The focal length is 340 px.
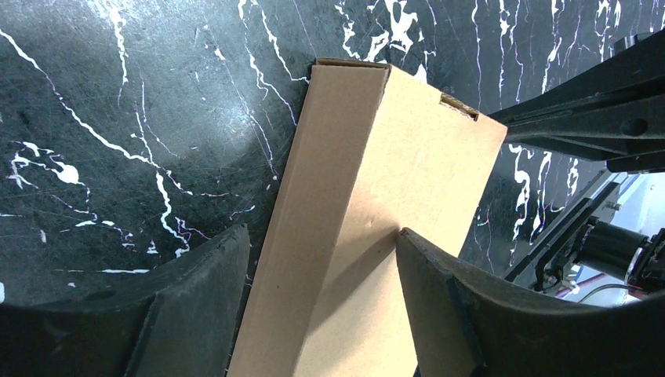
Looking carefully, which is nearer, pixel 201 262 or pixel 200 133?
pixel 201 262

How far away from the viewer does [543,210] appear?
1.198ft

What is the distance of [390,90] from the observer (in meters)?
0.120

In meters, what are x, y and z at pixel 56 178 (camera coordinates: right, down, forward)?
(-0.092, -0.004, 0.114)

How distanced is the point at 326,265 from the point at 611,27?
383mm

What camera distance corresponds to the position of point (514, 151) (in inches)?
11.36

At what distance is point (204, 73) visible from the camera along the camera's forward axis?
5.16 inches

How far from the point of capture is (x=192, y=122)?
0.134 m

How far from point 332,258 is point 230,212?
5.5cm

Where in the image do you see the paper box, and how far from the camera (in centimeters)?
(408, 157), 13.6 centimeters

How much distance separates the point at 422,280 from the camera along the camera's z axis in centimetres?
10.8

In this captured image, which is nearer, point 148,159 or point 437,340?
point 437,340

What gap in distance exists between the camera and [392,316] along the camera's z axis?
0.538ft

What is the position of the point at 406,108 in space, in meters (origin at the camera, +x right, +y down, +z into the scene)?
(0.030, -0.031, 0.126)

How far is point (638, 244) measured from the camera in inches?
15.49

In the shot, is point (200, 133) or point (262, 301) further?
point (262, 301)

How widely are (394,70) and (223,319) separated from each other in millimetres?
103

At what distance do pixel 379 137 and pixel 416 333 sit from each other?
70mm
